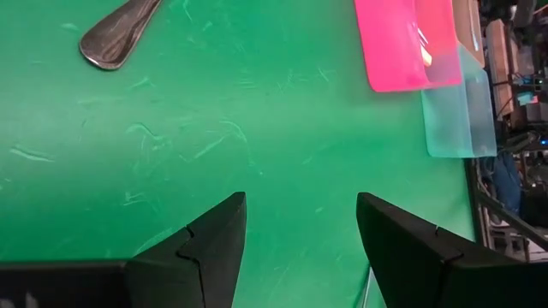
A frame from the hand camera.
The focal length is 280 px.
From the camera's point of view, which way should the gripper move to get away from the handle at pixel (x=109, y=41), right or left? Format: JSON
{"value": "right"}

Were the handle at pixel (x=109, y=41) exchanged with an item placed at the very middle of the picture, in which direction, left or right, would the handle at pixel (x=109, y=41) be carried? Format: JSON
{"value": "right"}

